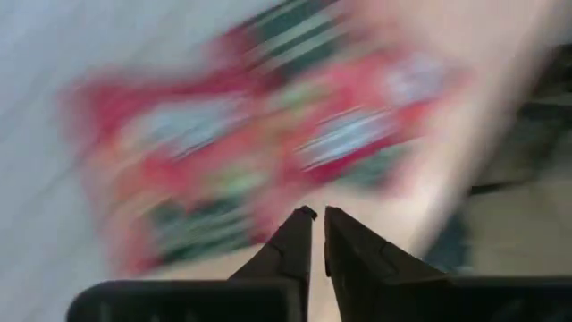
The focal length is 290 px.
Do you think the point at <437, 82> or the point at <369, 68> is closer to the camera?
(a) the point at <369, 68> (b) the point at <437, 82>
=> (a)
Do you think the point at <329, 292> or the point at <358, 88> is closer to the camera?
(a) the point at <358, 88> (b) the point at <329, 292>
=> (a)
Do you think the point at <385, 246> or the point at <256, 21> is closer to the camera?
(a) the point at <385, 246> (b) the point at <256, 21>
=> (a)
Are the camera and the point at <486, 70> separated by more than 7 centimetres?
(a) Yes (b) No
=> (a)
